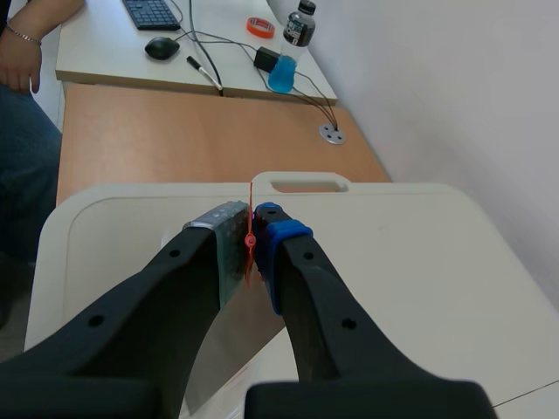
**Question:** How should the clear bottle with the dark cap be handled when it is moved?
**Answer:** It should be gripped gently around its body and kept upright.

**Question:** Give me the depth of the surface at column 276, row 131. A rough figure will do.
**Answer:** 812 millimetres

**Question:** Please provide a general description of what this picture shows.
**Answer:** A dark gripper with blue and grey wrappings at its tips holds a thin red-orange item above a pale board, with a wooden surface, a white desk bearing a mouse and keyboard, and a seated person's arm and leg beyond.

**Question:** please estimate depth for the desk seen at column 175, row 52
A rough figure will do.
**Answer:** 852 millimetres

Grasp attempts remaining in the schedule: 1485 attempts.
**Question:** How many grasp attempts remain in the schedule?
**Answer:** There are 1485 grasp attempts remaining in the schedule.

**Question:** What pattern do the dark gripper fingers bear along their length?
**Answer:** Small round black holes

